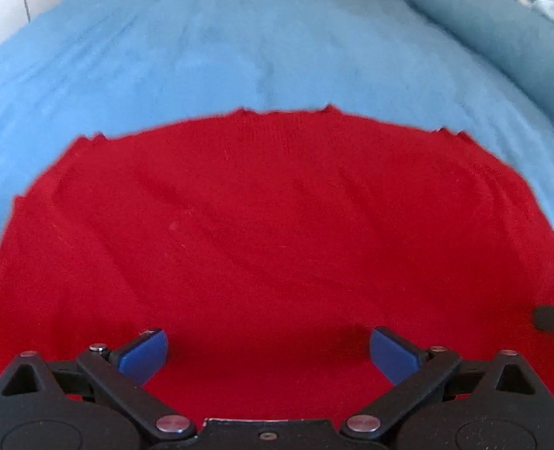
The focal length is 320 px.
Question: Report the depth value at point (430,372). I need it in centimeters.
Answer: approximately 7.7 centimetres

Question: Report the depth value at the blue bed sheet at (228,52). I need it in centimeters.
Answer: approximately 35.7 centimetres

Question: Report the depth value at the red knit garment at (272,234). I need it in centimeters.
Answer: approximately 18.0 centimetres

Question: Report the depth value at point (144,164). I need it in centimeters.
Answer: approximately 21.2 centimetres

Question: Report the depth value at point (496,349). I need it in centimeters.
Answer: approximately 14.2 centimetres

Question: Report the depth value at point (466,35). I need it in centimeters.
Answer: approximately 52.6 centimetres

